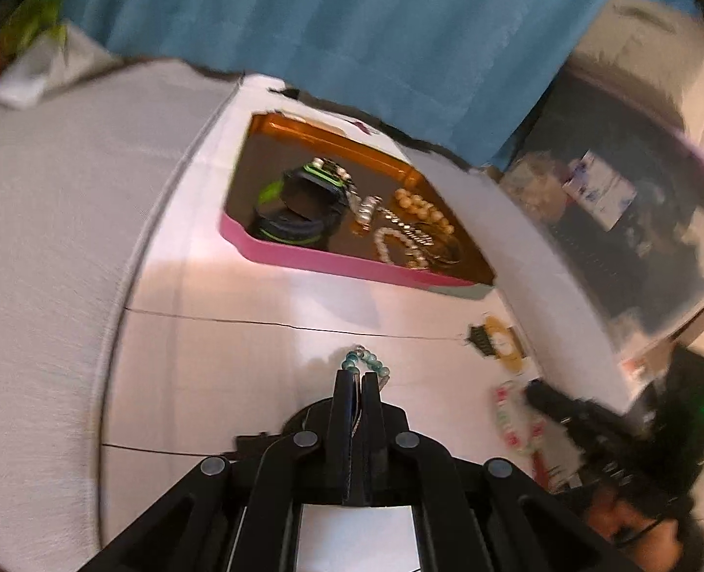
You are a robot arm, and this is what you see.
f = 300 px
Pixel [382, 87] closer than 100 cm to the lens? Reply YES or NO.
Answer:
YES
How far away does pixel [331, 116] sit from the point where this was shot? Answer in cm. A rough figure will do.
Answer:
49 cm, roughly.
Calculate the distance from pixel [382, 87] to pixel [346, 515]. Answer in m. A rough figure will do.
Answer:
Approximately 0.62 m.
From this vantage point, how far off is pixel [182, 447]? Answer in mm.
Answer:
It's 92 mm away.
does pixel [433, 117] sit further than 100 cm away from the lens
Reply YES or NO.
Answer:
NO
